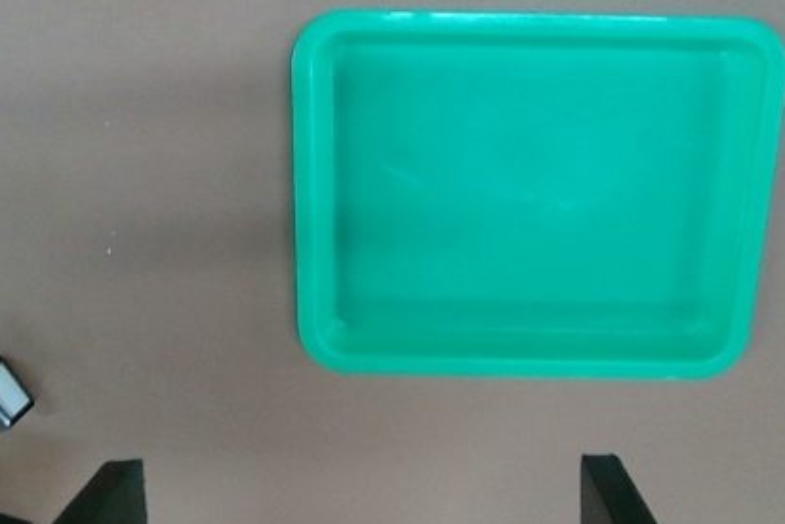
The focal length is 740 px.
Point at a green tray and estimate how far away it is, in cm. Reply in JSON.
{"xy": [532, 193], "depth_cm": 54.1}
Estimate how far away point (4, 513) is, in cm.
62.1
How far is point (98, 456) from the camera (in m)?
0.604
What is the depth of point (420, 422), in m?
0.590
